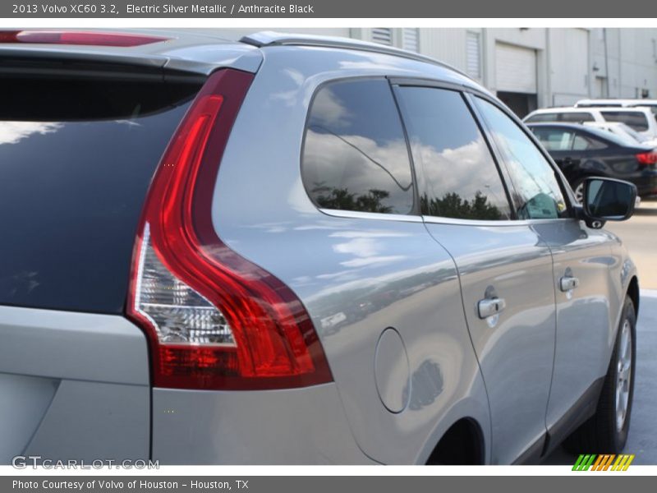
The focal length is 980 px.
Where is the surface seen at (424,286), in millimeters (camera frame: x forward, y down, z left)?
(2482, 101, -243)

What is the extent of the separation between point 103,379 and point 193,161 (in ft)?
1.63

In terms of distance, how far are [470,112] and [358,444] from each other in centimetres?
172

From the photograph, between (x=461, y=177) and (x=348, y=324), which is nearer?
(x=348, y=324)

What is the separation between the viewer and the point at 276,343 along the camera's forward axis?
2012 millimetres

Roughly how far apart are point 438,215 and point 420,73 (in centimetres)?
55

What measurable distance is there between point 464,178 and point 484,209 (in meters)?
0.14

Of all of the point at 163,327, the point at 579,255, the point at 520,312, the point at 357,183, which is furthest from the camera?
the point at 579,255

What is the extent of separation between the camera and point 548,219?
12.8ft

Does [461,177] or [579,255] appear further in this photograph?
[579,255]

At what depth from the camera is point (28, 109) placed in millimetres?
2305

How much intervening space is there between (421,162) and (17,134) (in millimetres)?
1235

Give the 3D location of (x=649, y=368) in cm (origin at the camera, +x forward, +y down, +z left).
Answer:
(649, 81, -213)

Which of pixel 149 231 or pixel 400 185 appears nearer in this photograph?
pixel 149 231

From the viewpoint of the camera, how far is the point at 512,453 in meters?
3.08

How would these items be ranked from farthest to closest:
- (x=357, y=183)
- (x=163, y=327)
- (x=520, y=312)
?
(x=520, y=312), (x=357, y=183), (x=163, y=327)

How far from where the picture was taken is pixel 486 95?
377 centimetres

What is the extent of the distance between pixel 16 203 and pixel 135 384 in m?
0.55

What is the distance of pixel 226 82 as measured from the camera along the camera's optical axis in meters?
2.24

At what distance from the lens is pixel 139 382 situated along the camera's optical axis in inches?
76.6

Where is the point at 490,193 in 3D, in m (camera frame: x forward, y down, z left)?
(3.42, -0.19, -0.57)

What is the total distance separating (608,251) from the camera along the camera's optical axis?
14.5 feet

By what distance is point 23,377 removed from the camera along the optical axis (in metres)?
2.02
